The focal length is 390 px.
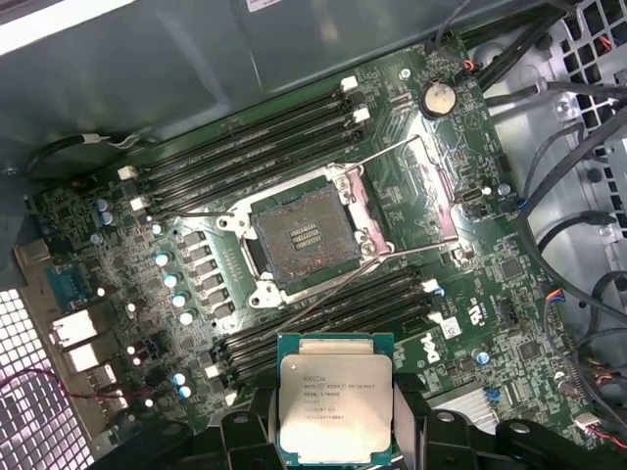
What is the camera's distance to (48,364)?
0.731ft

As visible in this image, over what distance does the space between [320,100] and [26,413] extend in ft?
0.796

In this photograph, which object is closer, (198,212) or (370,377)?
(370,377)

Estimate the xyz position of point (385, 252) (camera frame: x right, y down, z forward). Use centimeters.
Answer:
(4.6, 0.8, 24.7)

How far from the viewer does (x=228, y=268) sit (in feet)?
0.857

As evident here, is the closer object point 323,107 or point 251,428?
point 251,428

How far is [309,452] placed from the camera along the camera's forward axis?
0.145 metres

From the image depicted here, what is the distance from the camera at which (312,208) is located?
0.256 m

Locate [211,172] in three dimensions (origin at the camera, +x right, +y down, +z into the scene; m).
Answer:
(-0.068, -0.044, 0.257)

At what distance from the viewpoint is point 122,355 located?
10.31 inches

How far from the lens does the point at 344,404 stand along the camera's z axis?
14.3cm

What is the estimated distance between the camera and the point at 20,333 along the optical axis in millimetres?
213

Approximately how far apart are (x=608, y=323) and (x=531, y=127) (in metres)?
0.148

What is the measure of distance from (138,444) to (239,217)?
0.581 feet

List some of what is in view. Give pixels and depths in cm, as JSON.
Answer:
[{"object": "cpu", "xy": [335, 401], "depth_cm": 14.3}]

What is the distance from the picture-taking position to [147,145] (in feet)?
0.833

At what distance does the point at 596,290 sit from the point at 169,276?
0.284 metres

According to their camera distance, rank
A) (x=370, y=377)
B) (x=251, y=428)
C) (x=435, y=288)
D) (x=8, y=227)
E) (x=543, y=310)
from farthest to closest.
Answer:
(x=543, y=310), (x=435, y=288), (x=8, y=227), (x=370, y=377), (x=251, y=428)
